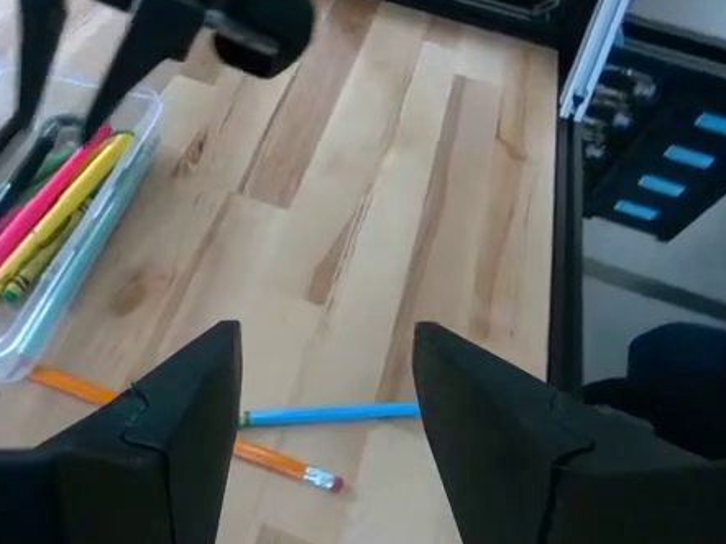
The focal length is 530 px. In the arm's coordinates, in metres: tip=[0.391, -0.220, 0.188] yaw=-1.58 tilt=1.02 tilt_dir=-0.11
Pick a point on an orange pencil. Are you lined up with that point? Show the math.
Orange pencil: at (55, 378)
Spot straight below the gripper: (251, 532)
Offset right in the image ≈ -0.108 m
Offset up in the image ≈ 0.070 m
Image right, in the arm's axes = (cos(yaw), sin(yaw)) = (cos(-1.58), sin(-1.58)) = (-0.009, -1.000)
Image up, in the arm's axes = (-sin(yaw), cos(yaw)) = (1.000, -0.009)
Move = offset right × image right + offset up × image up = -0.108 × (-0.009, -1.000) + 0.070 × (1.000, -0.009) = (0.071, 0.107) m
New position = tip + move = (0.391, -0.220) + (0.071, 0.107) = (0.462, -0.113) m
Length of the move = √(0.071² + 0.107²) = 0.128 m
Lined up (within 0.02 m)? 0.128 ≥ 0.02, so no
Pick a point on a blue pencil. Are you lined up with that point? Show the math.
Blue pencil: at (324, 414)
Spot straight below the gripper: (251, 532)
Offset right in the image ≈ 0.035 m
Offset up in the image ≈ 0.056 m
Image right, in the arm's axes = (cos(yaw), sin(yaw)) = (cos(-1.58), sin(-1.58)) = (-0.009, -1.000)
Image up, in the arm's axes = (-sin(yaw), cos(yaw)) = (1.000, -0.009)
Move = offset right × image right + offset up × image up = 0.035 × (-0.009, -1.000) + 0.056 × (1.000, -0.009) = (0.056, -0.036) m
New position = tip + move = (0.391, -0.220) + (0.056, -0.036) = (0.447, -0.256) m
Length of the move = √(0.056² + (-0.036)²) = 0.067 m
Lined up (within 0.02 m)? 0.067 ≥ 0.02, so no
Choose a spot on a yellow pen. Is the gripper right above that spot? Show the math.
Yellow pen: at (79, 189)
Spot straight below the gripper: (251, 532)
Offset right in the image ≈ -0.118 m
Offset up in the image ≈ 0.187 m
Image right, in the arm's axes = (cos(yaw), sin(yaw)) = (cos(-1.58), sin(-1.58)) = (-0.009, -1.000)
Image up, in the arm's axes = (-sin(yaw), cos(yaw)) = (1.000, -0.009)
Move = offset right × image right + offset up × image up = -0.118 × (-0.009, -1.000) + 0.187 × (1.000, -0.009) = (0.188, 0.116) m
New position = tip + move = (0.391, -0.220) + (0.188, 0.116) = (0.579, -0.104) m
Length of the move = √(0.188² + 0.116²) = 0.221 m
Lined up (within 0.02 m)? 0.221 ≥ 0.02, so no
